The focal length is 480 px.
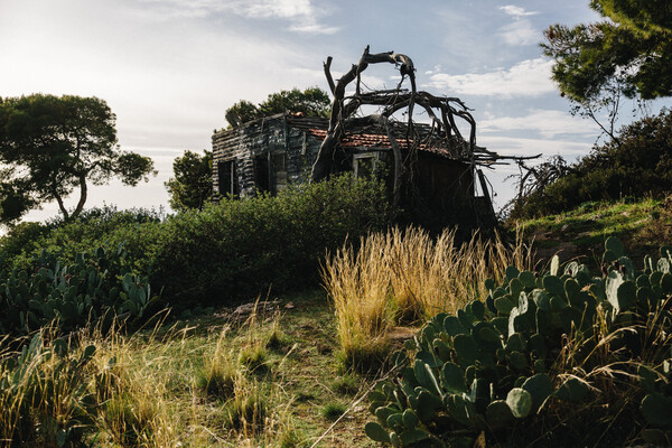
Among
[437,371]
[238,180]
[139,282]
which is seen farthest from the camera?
[238,180]

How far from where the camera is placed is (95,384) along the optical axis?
3.27 m

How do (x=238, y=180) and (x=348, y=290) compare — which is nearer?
(x=348, y=290)

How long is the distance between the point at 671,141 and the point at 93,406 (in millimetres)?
14508

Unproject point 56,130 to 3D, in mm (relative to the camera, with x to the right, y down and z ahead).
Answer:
(-14339, -4799, 24453)

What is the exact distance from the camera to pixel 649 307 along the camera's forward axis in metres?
2.69

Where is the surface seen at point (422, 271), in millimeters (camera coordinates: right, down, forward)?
(881, 483, 4836)

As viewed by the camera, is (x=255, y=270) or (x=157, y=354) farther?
(x=255, y=270)

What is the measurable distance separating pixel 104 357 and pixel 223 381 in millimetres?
845

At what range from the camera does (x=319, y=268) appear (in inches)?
292

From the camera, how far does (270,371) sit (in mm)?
3877

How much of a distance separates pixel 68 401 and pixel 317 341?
2173mm

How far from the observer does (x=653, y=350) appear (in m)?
2.69

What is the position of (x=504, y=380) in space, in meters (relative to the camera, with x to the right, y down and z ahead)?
(0.97, 0.90, 2.73)

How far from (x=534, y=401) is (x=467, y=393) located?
0.35 m

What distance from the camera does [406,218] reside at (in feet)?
31.2

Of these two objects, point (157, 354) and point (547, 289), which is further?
point (157, 354)

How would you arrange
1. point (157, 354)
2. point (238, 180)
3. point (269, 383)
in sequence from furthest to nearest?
point (238, 180) → point (157, 354) → point (269, 383)

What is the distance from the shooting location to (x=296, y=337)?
15.3 feet

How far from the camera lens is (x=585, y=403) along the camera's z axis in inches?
101

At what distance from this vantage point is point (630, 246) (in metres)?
8.48

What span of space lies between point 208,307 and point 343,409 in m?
3.41

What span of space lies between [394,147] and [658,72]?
397 inches
